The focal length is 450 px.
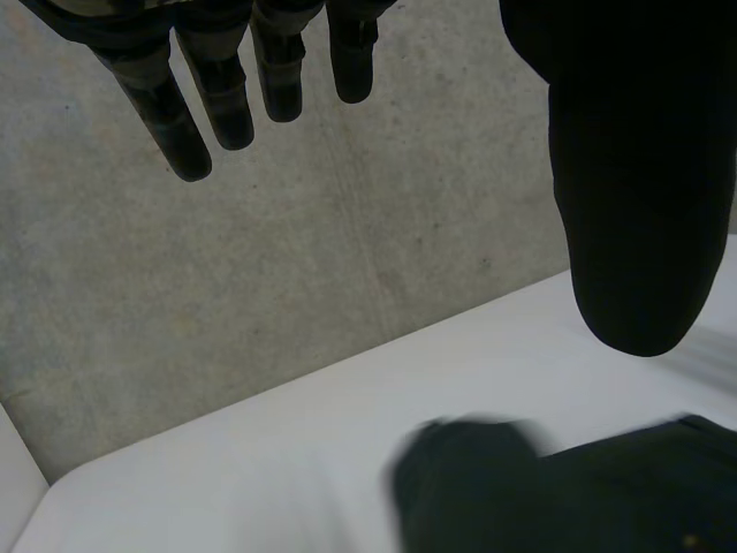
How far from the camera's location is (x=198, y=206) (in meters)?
0.665

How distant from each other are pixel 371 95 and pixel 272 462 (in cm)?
55.6

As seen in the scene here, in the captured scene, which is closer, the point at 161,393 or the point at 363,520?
the point at 363,520

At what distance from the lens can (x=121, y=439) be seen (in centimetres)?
69.2

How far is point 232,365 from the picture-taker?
725 mm

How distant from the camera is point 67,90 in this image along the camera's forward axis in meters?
0.589

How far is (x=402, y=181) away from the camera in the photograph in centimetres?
75.3

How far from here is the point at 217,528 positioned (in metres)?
0.493

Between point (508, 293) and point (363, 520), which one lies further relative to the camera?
point (508, 293)

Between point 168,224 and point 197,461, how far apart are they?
33.7cm

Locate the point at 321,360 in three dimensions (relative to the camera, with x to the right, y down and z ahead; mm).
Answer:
(-81, 136, 770)

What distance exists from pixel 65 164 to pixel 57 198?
1.90 inches

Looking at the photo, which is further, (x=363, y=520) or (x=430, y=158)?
(x=430, y=158)

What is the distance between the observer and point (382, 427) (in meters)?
0.592

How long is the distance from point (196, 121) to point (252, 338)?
33.6cm

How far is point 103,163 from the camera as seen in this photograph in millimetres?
618

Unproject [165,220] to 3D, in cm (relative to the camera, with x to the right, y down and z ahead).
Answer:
(-29.7, -8.7, 65.5)

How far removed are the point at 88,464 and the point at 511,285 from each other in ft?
2.508

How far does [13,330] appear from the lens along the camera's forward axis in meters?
0.622

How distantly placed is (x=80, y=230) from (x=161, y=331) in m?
0.180

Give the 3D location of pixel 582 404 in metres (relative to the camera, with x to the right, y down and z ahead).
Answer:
(0.264, 0.155, 0.559)
